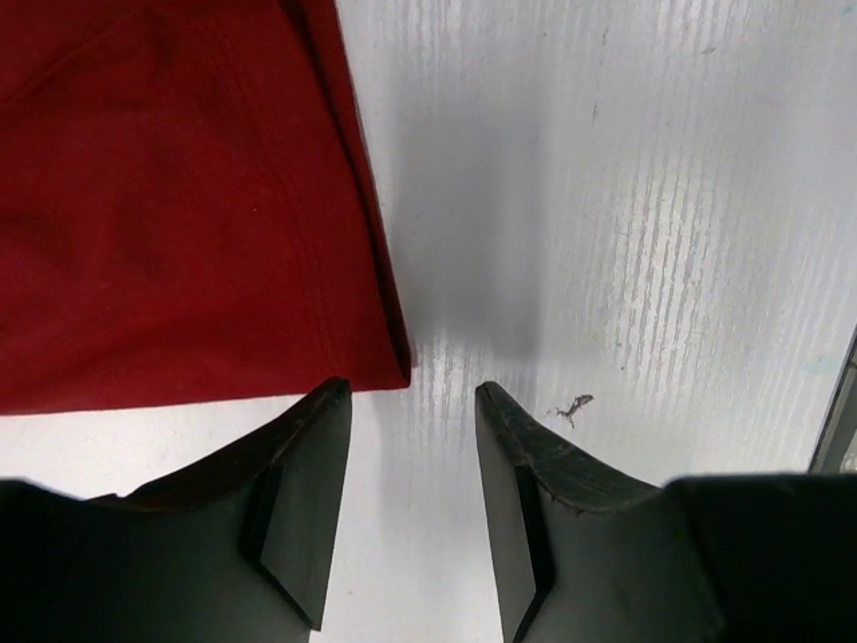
> Left or right: which way does the small dark scuff at (581, 401) travel to reach the red cloth at (194, 253) in this shot?
left
> On screen, is the red cloth at (194, 253) positioned down or up compared with the small dark scuff at (581, 401)?
up
